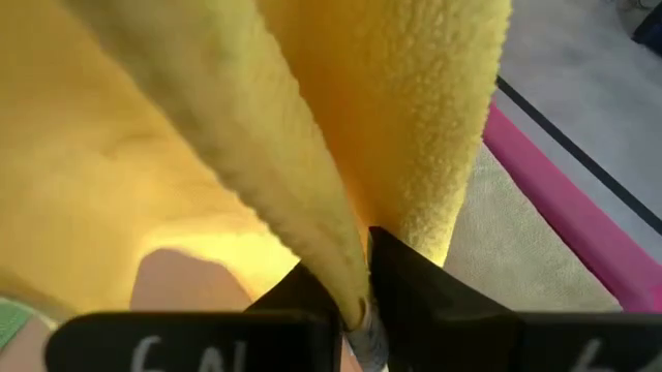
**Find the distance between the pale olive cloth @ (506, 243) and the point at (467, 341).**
11.0 inches

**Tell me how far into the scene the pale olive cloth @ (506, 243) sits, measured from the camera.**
11.6 inches

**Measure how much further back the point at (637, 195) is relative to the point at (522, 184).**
50.0 inches

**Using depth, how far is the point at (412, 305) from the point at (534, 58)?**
103.2 inches

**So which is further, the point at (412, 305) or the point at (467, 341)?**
the point at (412, 305)

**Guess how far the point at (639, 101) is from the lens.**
79.2 inches

